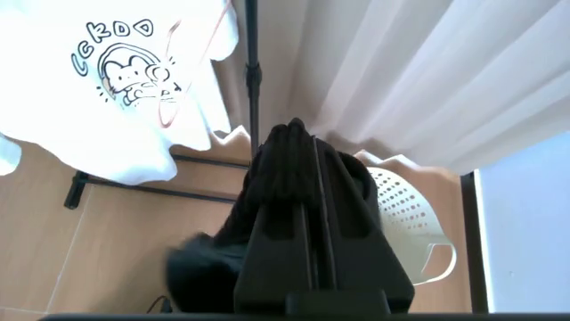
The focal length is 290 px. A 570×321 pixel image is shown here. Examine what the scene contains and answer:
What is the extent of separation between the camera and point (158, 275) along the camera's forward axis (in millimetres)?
1143

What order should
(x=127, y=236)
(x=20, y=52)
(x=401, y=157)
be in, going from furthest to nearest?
1. (x=401, y=157)
2. (x=127, y=236)
3. (x=20, y=52)

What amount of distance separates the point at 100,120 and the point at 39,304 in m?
0.921

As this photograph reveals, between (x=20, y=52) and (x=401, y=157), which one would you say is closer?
(x=20, y=52)

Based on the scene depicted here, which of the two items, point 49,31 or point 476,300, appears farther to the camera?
point 476,300

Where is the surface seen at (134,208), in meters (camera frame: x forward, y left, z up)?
(1.218, 0.626, -0.200)

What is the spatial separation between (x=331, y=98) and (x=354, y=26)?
1.013 ft

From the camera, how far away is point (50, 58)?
449mm

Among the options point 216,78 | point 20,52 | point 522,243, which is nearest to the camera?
point 20,52

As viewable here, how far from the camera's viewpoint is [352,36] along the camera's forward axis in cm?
66.1

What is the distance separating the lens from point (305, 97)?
0.992 metres

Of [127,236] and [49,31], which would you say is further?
[127,236]

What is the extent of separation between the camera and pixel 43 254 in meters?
1.122

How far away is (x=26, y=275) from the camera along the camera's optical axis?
1.090 metres

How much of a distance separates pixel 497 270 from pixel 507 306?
125 mm

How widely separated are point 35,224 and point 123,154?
2.467ft

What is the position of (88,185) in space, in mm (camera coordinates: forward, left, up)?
(1230, 833, -107)

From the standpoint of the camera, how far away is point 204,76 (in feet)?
2.387

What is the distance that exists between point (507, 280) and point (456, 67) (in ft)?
2.818

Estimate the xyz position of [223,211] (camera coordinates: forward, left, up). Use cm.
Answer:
(125.1, 25.9, -21.9)

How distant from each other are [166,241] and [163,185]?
23.6 cm

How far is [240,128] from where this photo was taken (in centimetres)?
139.1

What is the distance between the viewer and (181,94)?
69.9cm
